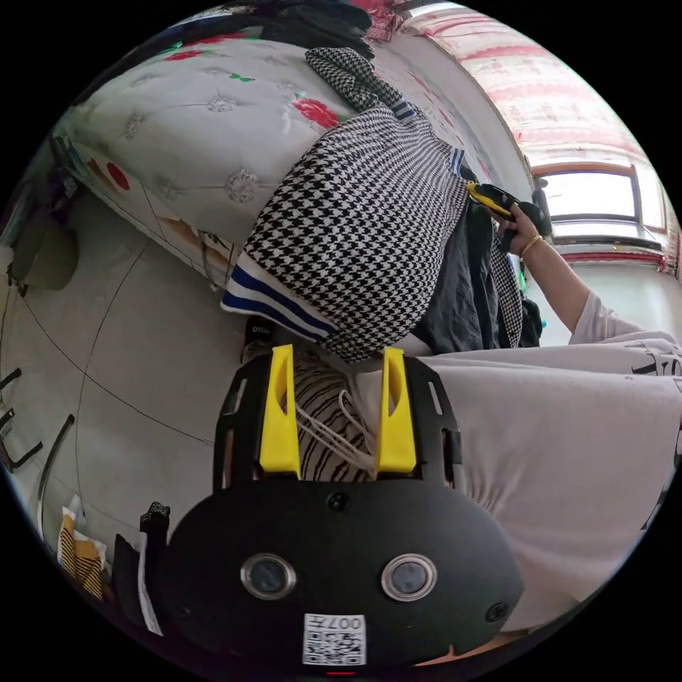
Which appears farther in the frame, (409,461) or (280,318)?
(280,318)

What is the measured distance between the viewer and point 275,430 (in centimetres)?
7.0

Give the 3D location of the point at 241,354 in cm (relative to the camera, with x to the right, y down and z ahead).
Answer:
(-51.5, 3.2, 92.4)

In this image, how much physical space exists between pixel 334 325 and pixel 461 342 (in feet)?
0.865

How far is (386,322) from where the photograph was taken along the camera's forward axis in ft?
0.899

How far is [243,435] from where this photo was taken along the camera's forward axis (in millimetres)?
67

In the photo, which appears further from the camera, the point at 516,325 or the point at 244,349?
the point at 244,349

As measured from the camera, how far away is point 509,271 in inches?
21.08

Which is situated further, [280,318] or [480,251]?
[480,251]

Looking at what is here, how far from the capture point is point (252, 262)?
0.183 meters

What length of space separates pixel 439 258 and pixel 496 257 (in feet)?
1.576

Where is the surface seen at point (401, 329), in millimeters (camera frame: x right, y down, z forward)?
(83, -27, 285)

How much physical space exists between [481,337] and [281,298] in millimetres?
422

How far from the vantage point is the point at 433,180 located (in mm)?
321

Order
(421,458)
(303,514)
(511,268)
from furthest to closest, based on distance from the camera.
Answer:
(511,268)
(421,458)
(303,514)

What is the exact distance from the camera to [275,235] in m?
0.175

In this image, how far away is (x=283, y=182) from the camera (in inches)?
6.10

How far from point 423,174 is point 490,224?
0.923 feet

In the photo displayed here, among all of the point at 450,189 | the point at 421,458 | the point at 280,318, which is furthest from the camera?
the point at 450,189

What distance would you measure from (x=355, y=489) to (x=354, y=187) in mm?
262

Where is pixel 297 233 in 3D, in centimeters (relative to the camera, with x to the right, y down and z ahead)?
(-4.7, -11.5, 18.0)

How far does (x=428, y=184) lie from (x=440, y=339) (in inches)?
12.44

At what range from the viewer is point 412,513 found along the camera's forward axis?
4.2 centimetres
